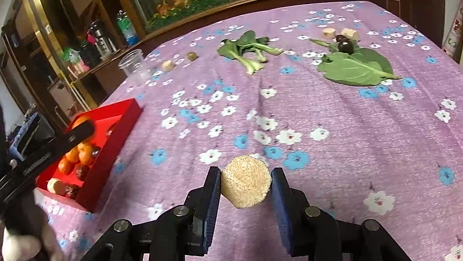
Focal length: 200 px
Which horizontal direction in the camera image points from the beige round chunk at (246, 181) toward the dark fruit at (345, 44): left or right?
right
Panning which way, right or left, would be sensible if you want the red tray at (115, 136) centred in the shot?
left
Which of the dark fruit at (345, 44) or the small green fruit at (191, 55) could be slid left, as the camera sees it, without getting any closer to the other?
the small green fruit
